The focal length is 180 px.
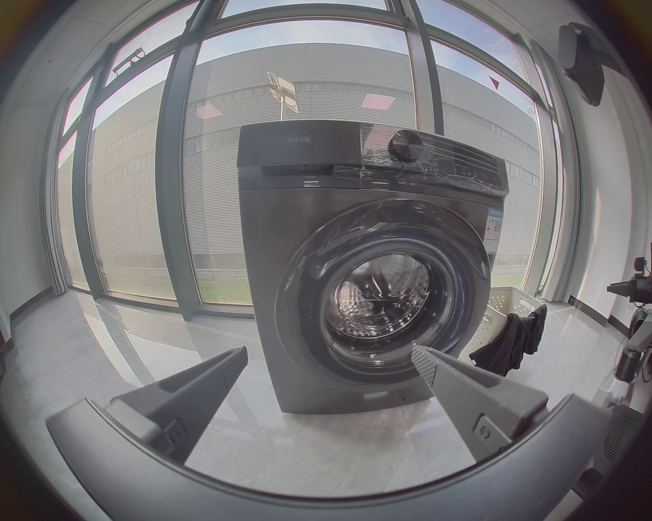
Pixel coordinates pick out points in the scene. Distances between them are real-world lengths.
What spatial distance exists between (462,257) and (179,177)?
1340 millimetres

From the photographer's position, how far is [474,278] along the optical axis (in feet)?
0.969

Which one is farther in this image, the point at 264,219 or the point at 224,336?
the point at 224,336

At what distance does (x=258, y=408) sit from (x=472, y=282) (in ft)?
2.538

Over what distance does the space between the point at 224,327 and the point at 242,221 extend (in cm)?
92.5

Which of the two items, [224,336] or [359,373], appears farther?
[224,336]

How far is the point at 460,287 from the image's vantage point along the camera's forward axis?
1.027 ft

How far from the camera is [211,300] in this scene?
3.510ft

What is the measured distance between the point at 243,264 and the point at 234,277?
0.115 metres

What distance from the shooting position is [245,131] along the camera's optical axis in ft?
0.800

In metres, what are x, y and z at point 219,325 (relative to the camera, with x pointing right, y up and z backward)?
(-0.658, -0.400, -0.955)

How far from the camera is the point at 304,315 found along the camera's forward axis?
1.050 feet

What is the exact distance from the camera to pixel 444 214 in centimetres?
25.5

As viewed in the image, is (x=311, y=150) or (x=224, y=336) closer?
(x=311, y=150)

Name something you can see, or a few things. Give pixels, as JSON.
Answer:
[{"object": "washing machine", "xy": [369, 265]}]

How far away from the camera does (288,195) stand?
278 mm

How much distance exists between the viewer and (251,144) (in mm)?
247

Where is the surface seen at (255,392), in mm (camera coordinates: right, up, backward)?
(-277, -524, -566)
